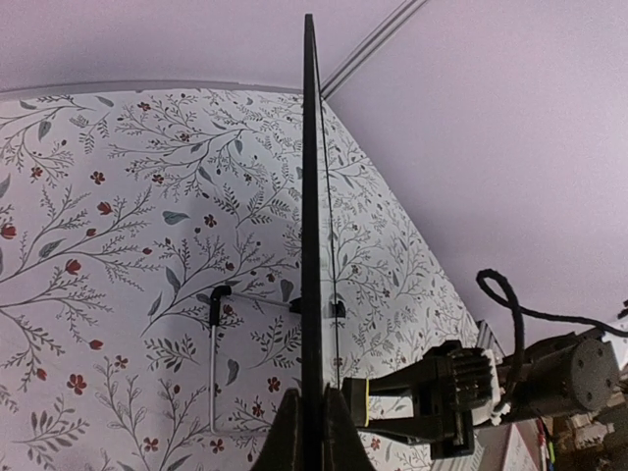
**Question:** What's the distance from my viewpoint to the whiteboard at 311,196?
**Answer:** The camera is 0.127 m from the whiteboard at 311,196.

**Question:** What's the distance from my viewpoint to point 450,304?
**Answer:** The camera is 0.684 m from point 450,304.

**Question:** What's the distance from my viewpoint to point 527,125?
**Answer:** The camera is 0.586 m from point 527,125.

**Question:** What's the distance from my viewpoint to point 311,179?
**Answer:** The camera is 0.130 m from point 311,179.

